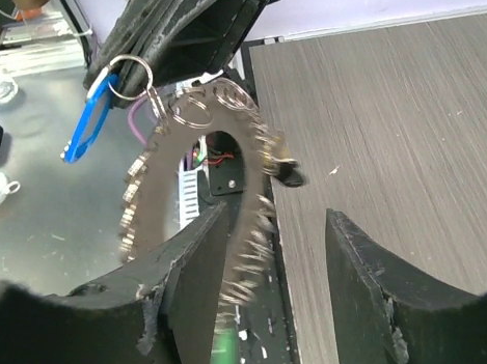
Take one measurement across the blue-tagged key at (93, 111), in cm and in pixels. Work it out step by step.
Physical size ≈ 4.1 cm
Opposite edges: (72, 162), (110, 73)
Size in the image = sqrt((110 - 72)^2 + (162 - 73)^2) = 97 px
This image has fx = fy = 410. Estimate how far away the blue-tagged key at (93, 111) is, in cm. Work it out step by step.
Distance from the camera = focal length * physical size / size in the image = 410 * 4.1 / 97 = 17.3 cm
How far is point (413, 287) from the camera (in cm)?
7.5
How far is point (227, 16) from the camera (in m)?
0.214
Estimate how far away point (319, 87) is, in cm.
73.2
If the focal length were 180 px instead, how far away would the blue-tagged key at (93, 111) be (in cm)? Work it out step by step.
Distance from the camera = focal length * physical size / size in the image = 180 * 4.1 / 97 = 7.6 cm
